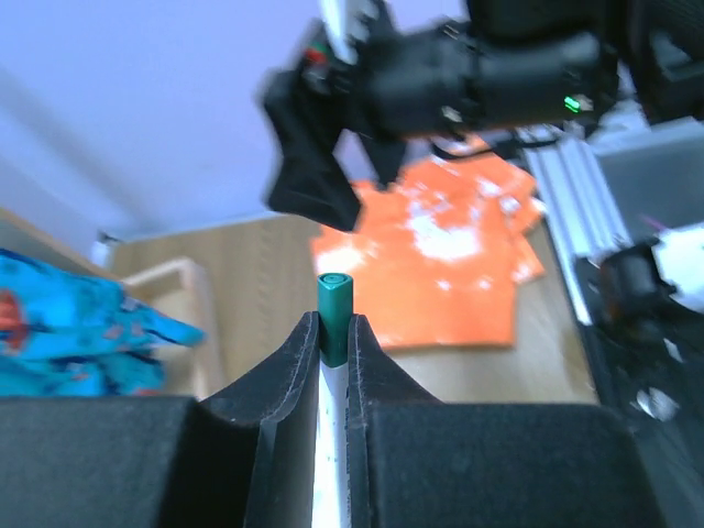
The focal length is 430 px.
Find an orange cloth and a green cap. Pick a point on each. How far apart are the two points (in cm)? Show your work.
Orange cloth: at (438, 253), depth ≈ 57.7 cm
Green cap: at (336, 286), depth ≈ 13.5 cm
Gap across the image ≈ 12.0 cm
Depth gap = 57.7 − 13.5 = 44.2 cm
Distance = √(gap across the image² + depth gap²) = √(12.0² + 44.2²) = 45.8 cm
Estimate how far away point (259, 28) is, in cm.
51.3
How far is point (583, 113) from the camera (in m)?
0.193
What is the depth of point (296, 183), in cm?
26.9
